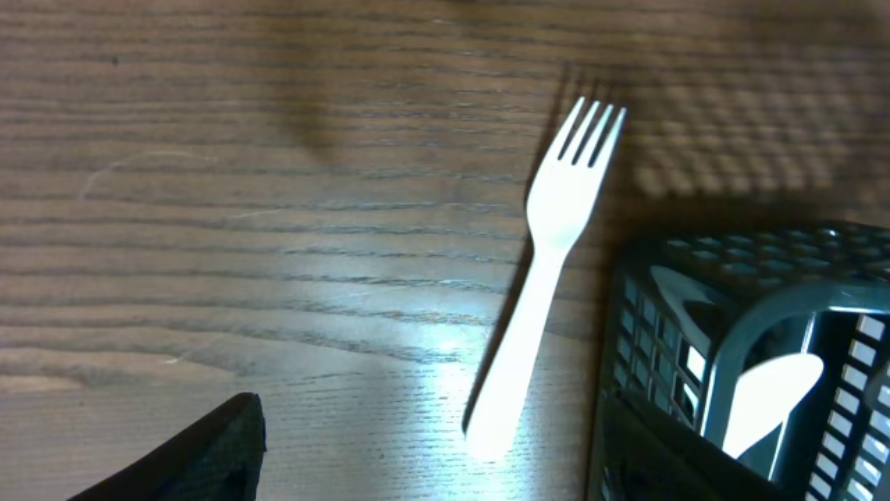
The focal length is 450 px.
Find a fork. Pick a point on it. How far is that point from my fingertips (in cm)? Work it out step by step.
Where the fingertips would meet: pixel (444, 411), depth ≈ 9.5 cm
Fork: pixel (566, 183), depth ≈ 17.4 cm
Ahead = object depth − fingertip depth = 17.4 − 9.5 = 7.9 cm
Right of the fingertips ≈ 4.6 cm
Down from the fingertips ≈ -6.0 cm
Distance = √(ahead² + right² + down²) = √(7.9² + 4.6² + (-6.0)²) = 10.9 cm
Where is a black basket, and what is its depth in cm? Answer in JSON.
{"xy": [730, 299], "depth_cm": 13.0}
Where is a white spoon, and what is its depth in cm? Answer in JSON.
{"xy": [773, 384], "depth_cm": 19.5}
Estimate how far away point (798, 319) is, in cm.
20.5
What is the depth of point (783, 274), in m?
0.14
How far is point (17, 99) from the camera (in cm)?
14.6
